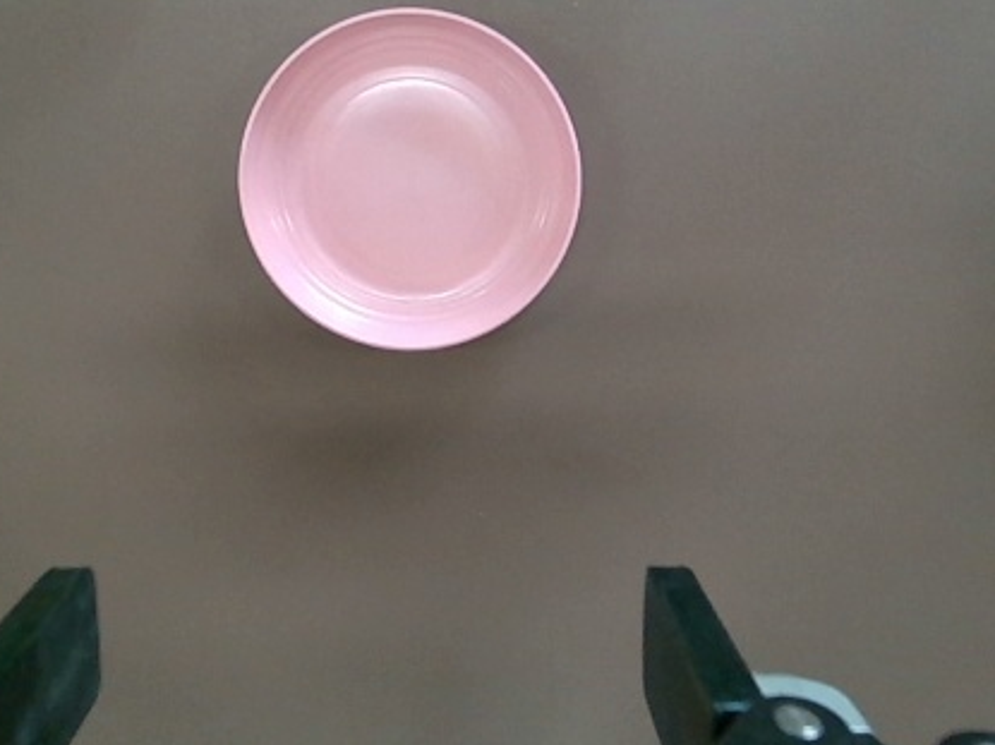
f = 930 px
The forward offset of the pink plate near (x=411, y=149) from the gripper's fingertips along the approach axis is 0.402 m.
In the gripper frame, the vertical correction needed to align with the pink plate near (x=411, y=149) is 0.080 m up.
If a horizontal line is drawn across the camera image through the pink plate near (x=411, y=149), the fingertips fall below it.
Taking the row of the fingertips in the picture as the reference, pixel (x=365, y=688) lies below it.
